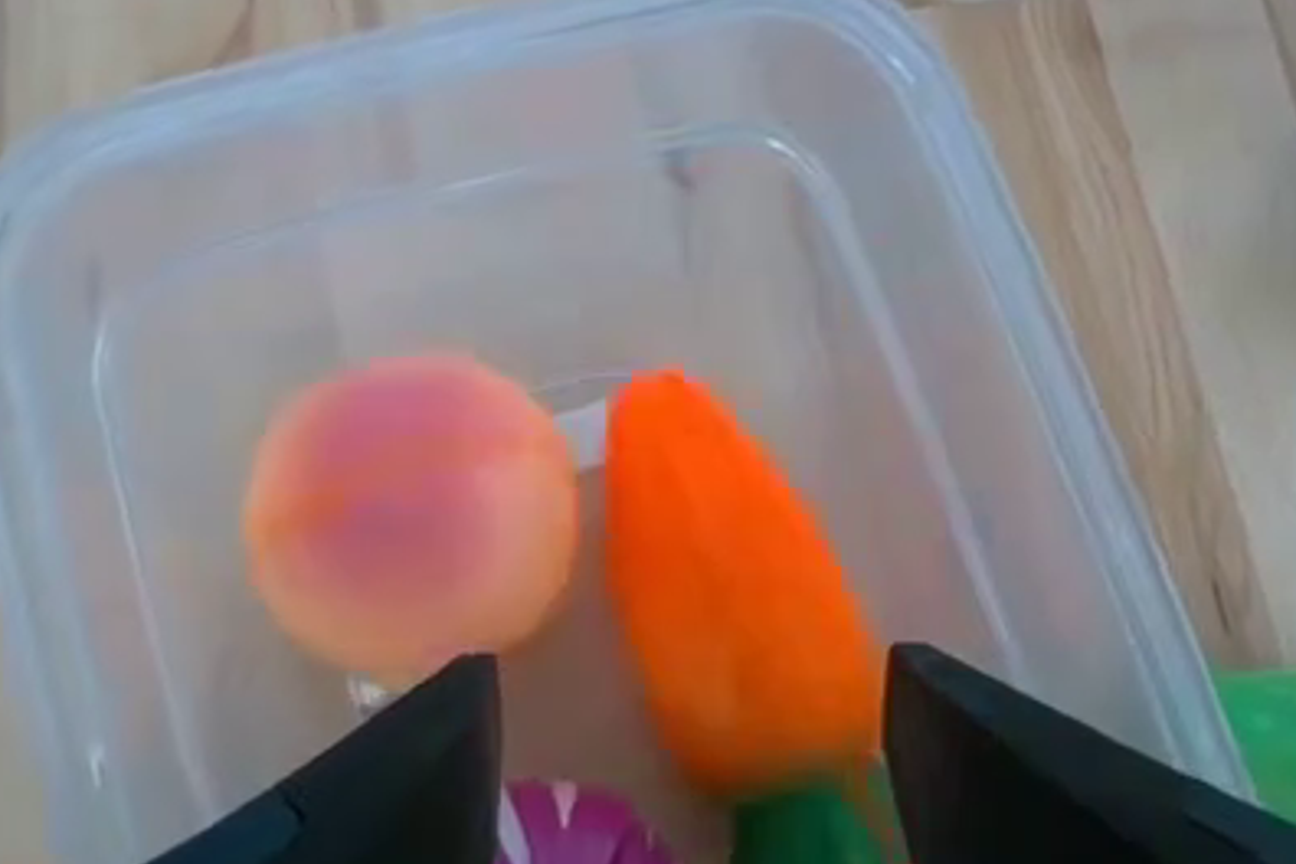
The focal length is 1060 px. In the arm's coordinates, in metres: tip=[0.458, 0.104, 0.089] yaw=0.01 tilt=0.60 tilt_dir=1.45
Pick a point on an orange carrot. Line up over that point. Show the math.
Orange carrot: pixel (731, 613)
Where the gripper would land: (606, 732)
Error right in the image ≈ 0.015 m
Error up in the image ≈ 0.017 m
Image right, in the arm's axes = (cos(yaw), sin(yaw)) = (cos(0.01), sin(0.01)) = (1.000, 0.010)
Image up, in the arm's axes = (-sin(yaw), cos(yaw)) = (-0.010, 1.000)
Move = error right · image right + error up · image up = 0.015 · (1.000, 0.010) + 0.017 · (-0.010, 1.000) = (0.015, 0.017) m
Target = tip + move = (0.458, 0.104) + (0.015, 0.017) = (0.473, 0.121) m
Distance to move = √(0.015² + 0.017²) = 0.023 m
Lined up already (within 0.02 m)? 0.023 ≥ 0.02, so no
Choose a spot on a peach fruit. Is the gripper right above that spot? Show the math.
Peach fruit: pixel (410, 518)
Where the gripper would land: (606, 732)
Error right in the image ≈ -0.033 m
Error up in the image ≈ 0.028 m
Image right, in the arm's axes = (cos(yaw), sin(yaw)) = (cos(0.01), sin(0.01)) = (1.000, 0.010)
Image up, in the arm's axes = (-sin(yaw), cos(yaw)) = (-0.010, 1.000)
Move = error right · image right + error up · image up = -0.033 · (1.000, 0.010) + 0.028 · (-0.010, 1.000) = (-0.033, 0.028) m
Target = tip + move = (0.458, 0.104) + (-0.033, 0.028) = (0.425, 0.132) m
Distance to move = √((-0.033)² + 0.028²) = 0.043 m
Lined up (within 0.02 m)? 0.043 ≥ 0.02, so no
